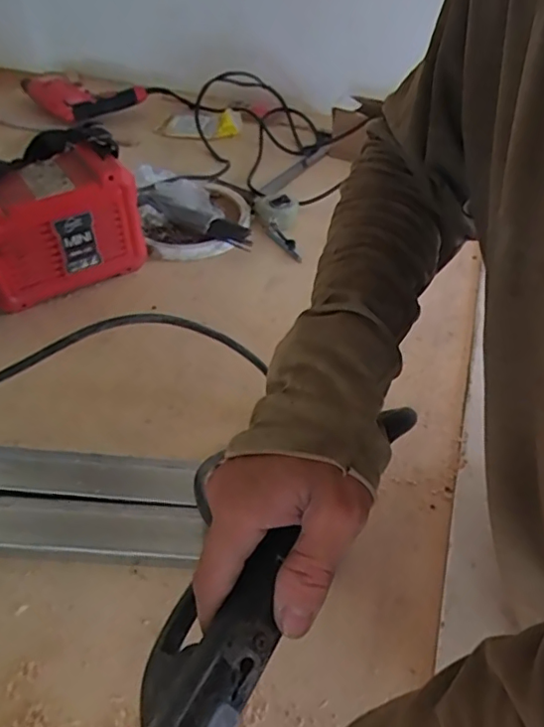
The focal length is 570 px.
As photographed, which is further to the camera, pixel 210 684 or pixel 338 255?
pixel 338 255

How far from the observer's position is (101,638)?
0.48m

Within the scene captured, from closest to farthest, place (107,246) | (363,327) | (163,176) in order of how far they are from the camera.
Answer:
(363,327) → (107,246) → (163,176)

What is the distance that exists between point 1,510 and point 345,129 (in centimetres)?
92.3

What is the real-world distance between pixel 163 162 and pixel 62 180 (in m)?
0.51

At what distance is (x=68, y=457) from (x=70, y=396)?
0.11 metres

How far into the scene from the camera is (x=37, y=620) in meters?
0.50

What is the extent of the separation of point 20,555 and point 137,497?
0.12 meters

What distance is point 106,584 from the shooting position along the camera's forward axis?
51.7 centimetres

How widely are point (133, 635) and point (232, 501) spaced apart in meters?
0.30

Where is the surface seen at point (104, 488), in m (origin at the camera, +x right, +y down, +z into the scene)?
(-0.164, 0.122, 0.558)

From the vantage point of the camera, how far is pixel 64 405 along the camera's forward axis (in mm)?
661

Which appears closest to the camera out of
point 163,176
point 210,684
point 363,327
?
point 210,684

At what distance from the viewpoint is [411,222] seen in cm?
37.8

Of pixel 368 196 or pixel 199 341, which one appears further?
pixel 199 341

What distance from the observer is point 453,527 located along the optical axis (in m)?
0.56

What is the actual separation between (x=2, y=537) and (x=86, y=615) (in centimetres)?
10.9

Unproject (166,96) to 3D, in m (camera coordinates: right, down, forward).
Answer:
(-0.246, -0.621, 1.328)

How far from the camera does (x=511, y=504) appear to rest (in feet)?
1.31

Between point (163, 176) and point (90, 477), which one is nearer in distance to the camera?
point (90, 477)

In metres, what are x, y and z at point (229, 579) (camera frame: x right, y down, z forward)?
(-0.019, 0.099, 0.262)

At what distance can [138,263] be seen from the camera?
84.9 centimetres

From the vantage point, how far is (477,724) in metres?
0.25
